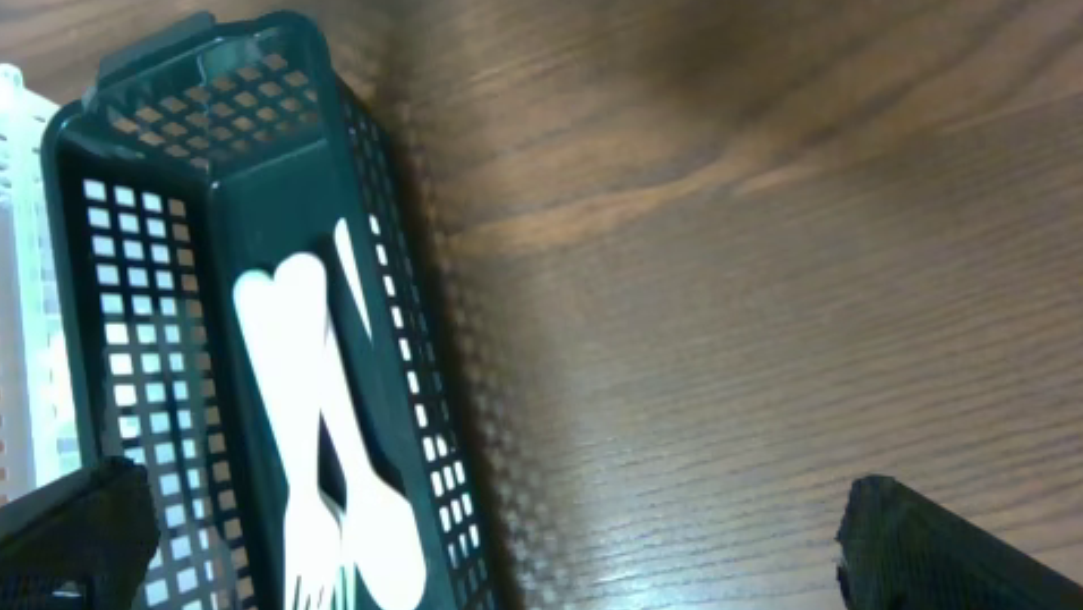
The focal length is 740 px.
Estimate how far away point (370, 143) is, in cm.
30.1
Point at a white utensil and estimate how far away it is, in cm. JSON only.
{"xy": [279, 302], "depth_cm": 32.7}
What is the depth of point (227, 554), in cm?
30.3
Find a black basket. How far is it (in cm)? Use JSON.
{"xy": [218, 146], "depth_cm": 32.8}
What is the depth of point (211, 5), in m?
0.378
